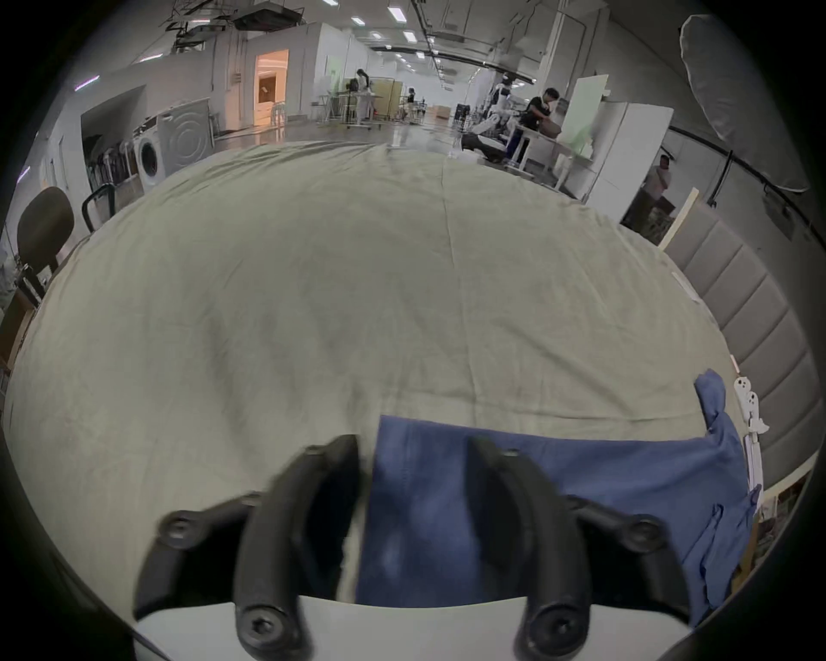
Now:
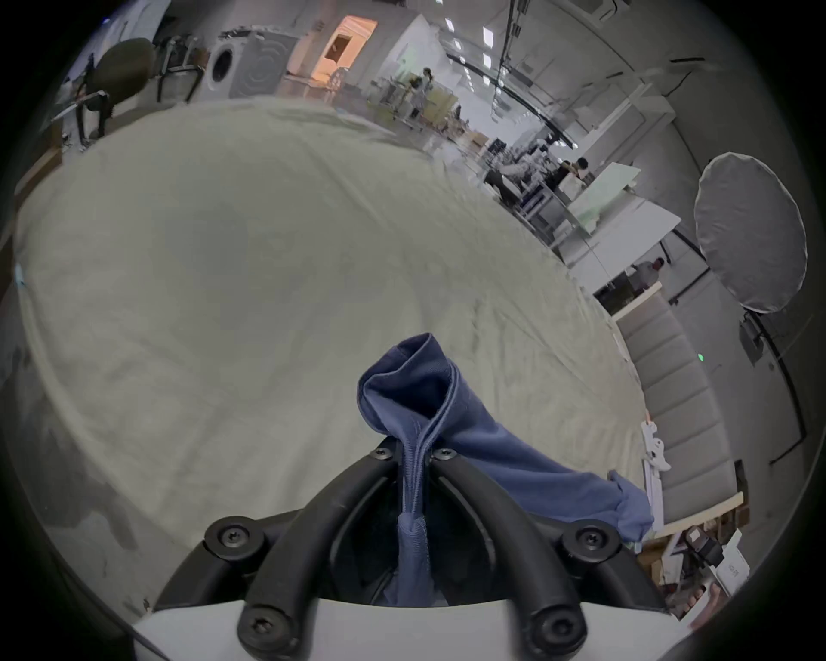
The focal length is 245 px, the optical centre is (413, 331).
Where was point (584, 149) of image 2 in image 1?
[543, 79]
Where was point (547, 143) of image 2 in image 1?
[506, 86]
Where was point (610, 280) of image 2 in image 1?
[631, 202]
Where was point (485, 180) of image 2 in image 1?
[463, 147]
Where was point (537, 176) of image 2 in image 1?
[512, 122]
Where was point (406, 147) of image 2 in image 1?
[324, 148]
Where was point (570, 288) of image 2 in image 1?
[609, 236]
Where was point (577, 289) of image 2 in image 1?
[616, 233]
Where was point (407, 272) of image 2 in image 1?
[226, 452]
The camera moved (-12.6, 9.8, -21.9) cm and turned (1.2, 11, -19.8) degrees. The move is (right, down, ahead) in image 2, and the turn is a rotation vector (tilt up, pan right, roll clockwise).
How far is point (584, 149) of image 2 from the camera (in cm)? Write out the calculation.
Match in image 1: (543, 79)
Lens distortion: too large to triangulate
Depth by eye ≈ 355.2 cm
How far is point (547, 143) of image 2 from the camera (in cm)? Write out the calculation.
Match in image 1: (506, 86)
Lens distortion: too large to triangulate
Depth by eye ≈ 279.4 cm
